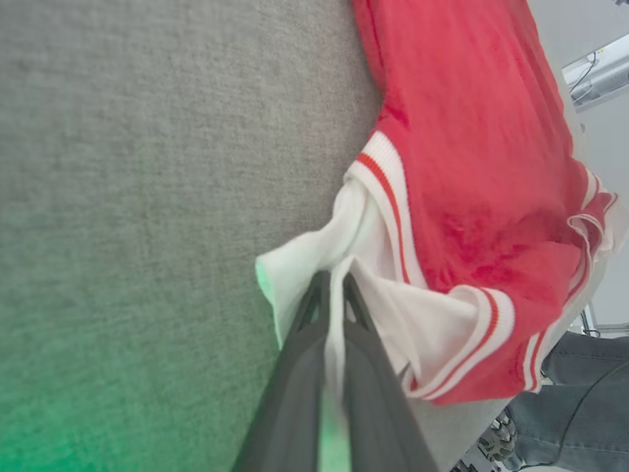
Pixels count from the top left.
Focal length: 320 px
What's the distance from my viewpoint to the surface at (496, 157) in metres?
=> 0.174
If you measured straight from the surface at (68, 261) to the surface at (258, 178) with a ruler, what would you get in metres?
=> 0.047
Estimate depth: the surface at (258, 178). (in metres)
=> 0.093
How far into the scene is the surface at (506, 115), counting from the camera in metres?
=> 0.187
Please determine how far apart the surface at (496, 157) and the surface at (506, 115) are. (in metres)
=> 0.035
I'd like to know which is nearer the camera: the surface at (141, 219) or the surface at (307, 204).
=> surface at (141, 219)
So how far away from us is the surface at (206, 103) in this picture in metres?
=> 0.087
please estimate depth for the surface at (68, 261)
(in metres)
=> 0.068
